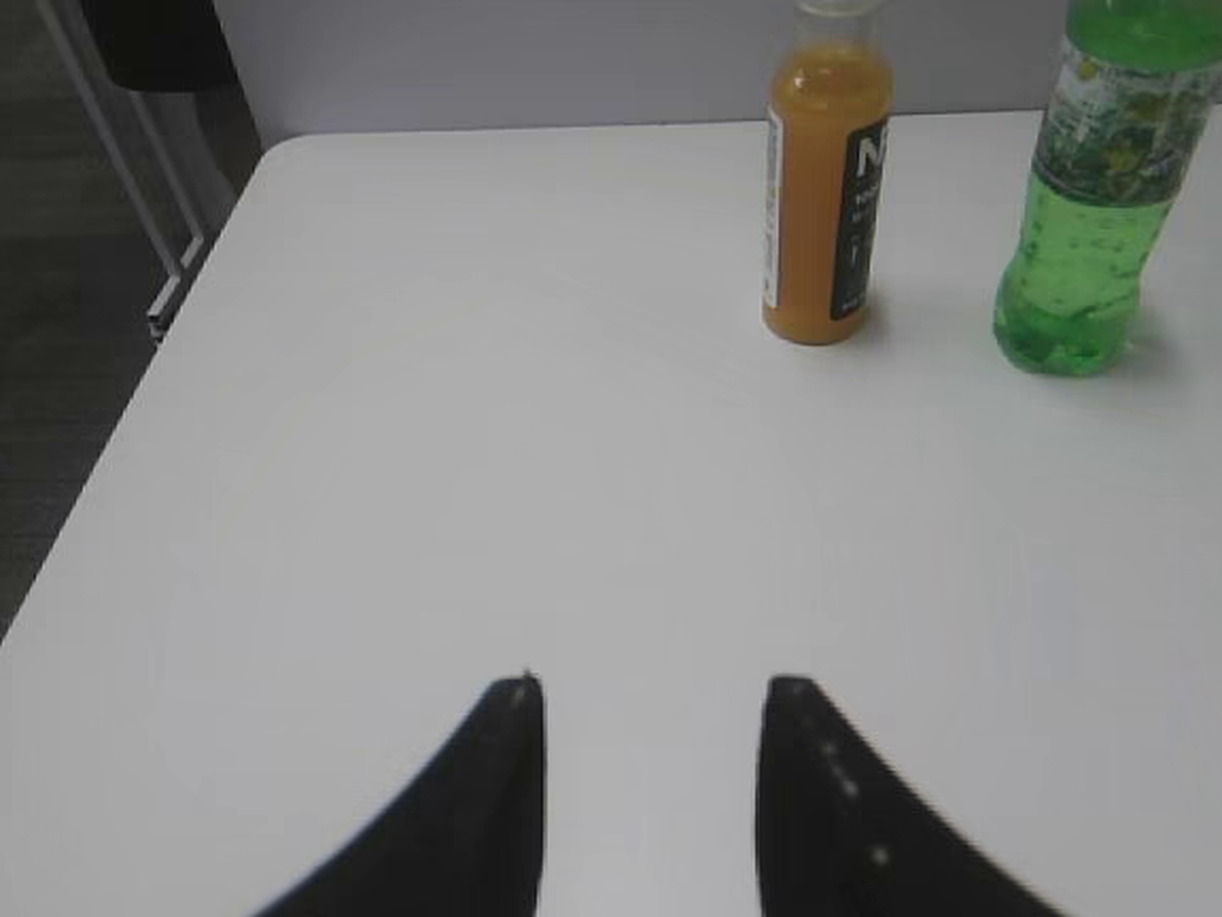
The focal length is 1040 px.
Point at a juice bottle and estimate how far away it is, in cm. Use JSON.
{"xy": [826, 181], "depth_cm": 43.8}
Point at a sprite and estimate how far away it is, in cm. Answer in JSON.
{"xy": [1104, 202], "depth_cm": 40.7}
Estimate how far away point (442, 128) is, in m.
0.647
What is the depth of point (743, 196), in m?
0.591
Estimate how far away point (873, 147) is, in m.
0.432
